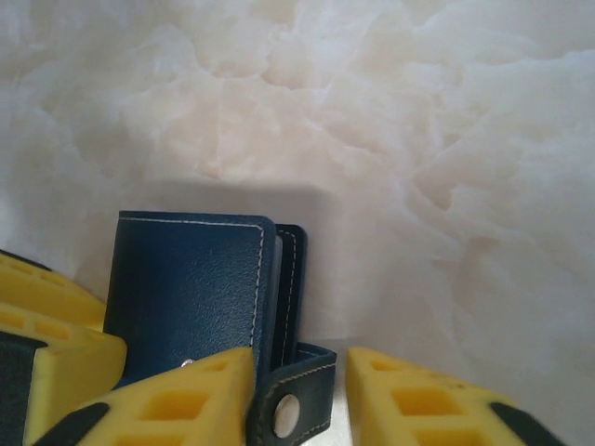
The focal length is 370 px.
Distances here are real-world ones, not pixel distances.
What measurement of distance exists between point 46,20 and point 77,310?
0.161 meters

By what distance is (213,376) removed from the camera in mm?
74

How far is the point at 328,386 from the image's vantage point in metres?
0.106

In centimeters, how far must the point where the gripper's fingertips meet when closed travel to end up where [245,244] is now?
3.9

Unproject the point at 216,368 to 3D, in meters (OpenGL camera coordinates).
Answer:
(-0.018, -0.031, -0.080)

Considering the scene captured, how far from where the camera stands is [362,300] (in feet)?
0.401

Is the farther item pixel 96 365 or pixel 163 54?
pixel 163 54

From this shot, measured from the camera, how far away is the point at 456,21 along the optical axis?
122 millimetres

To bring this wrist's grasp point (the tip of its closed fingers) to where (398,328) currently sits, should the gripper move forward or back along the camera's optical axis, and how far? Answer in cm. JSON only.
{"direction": "forward", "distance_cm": 2.4}

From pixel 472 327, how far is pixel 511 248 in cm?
2.6

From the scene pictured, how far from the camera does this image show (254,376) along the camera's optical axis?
0.099m

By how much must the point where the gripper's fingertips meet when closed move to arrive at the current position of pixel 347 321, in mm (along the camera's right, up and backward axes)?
(16, 3, -30)

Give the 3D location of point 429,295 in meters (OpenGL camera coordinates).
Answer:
(0.042, -0.022, -0.115)

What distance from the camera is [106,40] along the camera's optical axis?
0.589 feet

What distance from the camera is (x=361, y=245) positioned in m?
0.124

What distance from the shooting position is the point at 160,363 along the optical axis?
12.1cm

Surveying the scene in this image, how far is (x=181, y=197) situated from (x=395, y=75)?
95mm

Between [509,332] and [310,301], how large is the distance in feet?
0.203

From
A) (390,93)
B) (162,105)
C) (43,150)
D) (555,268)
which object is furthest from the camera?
(43,150)

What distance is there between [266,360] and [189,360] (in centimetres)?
2.7

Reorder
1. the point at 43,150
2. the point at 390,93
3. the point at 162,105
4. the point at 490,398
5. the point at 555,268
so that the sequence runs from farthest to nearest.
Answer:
the point at 43,150 → the point at 162,105 → the point at 390,93 → the point at 555,268 → the point at 490,398

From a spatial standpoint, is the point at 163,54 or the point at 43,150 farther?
the point at 43,150

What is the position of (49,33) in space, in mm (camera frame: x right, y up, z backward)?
(-134, 104, -195)

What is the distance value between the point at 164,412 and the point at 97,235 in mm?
120

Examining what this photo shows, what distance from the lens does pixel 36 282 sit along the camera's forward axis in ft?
0.463

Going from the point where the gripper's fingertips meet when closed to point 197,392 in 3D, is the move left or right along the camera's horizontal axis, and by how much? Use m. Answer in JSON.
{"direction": "left", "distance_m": 0.020}
